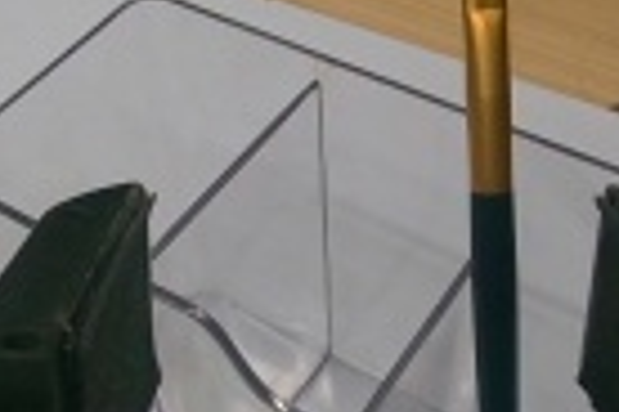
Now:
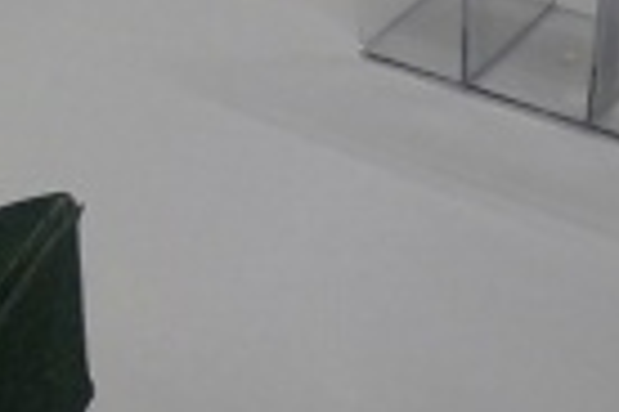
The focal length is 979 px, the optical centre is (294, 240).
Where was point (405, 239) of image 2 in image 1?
out of view
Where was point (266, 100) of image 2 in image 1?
out of view
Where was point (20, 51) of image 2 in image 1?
out of view
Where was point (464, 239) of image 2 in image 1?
out of view
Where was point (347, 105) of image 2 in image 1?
out of view
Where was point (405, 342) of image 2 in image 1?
out of view
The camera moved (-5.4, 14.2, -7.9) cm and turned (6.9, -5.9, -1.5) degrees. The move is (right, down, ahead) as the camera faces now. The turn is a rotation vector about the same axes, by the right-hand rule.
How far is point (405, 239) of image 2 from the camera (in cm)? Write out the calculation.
In image 1: out of view, so can't triangulate
Estimated depth ≈ 25.9 cm
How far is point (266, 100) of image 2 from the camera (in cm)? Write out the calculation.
In image 1: out of view, so can't triangulate
Estimated depth ≈ 31.3 cm
